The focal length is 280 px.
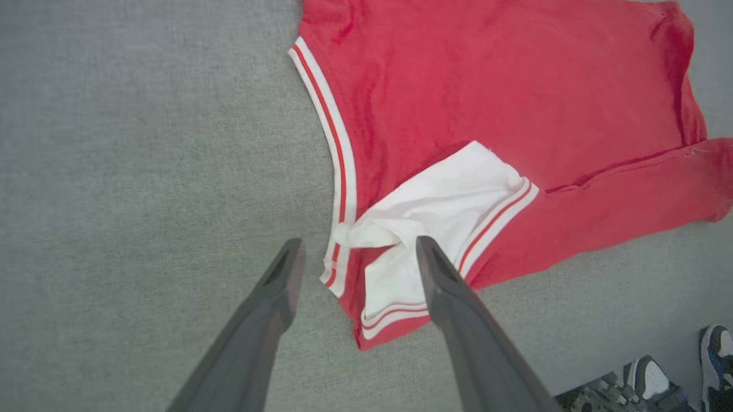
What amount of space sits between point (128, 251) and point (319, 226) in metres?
0.12

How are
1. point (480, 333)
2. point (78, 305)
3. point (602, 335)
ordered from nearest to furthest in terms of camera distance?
point (480, 333)
point (78, 305)
point (602, 335)

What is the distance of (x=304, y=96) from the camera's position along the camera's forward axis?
20.1 cm

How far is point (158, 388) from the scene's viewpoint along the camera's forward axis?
0.16 metres

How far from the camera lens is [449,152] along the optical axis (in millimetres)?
210

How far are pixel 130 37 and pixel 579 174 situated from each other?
0.35 metres

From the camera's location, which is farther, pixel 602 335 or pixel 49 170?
pixel 602 335

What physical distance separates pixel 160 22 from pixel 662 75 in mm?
475

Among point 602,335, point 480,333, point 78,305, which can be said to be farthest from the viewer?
point 602,335

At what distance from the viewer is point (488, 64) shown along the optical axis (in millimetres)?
233

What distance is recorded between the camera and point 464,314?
0.232 feet

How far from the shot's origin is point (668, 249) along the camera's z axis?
259 mm

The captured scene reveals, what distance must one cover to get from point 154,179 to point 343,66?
0.487ft

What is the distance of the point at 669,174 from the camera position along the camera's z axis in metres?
0.27

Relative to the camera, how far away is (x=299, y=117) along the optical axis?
197 mm

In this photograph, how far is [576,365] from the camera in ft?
0.75

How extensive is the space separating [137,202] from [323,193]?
11.6 cm

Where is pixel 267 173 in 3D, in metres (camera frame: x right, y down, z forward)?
(-0.065, -0.017, 0.188)

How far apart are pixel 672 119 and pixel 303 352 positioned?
41.8 centimetres

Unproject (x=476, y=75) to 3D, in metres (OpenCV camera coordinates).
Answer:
(0.091, -0.101, 0.229)

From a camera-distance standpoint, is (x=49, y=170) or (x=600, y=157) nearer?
(x=49, y=170)

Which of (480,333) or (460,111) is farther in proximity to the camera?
(460,111)

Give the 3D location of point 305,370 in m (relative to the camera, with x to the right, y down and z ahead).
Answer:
(-0.038, 0.111, 0.180)
